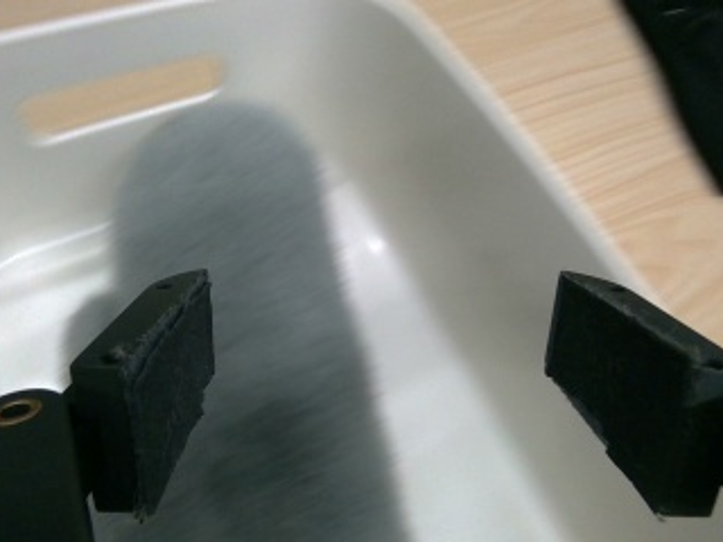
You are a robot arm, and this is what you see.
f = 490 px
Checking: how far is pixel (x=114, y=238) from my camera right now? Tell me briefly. Measured from the camera, pixel (x=114, y=238) is 21.9 cm away.
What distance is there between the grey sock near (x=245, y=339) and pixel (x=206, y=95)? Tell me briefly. The direct distance between the grey sock near (x=245, y=339) and pixel (x=206, y=95) works out to 10.3 cm.
